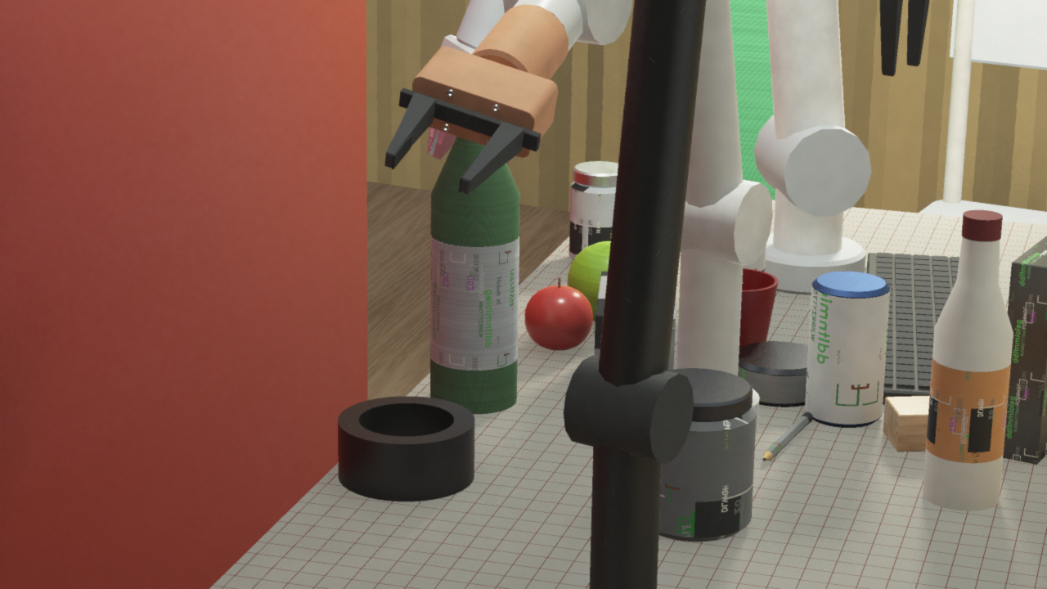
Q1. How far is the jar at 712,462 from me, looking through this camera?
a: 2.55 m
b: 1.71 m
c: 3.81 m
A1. b

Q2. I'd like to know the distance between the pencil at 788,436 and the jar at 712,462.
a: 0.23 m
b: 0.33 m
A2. a

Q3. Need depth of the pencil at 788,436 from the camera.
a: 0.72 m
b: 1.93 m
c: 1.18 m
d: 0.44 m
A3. b

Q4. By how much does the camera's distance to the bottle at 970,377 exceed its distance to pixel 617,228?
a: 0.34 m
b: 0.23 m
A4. a

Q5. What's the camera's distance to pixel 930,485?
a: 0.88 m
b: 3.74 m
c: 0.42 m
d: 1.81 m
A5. d

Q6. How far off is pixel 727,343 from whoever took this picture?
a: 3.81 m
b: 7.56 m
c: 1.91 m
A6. c

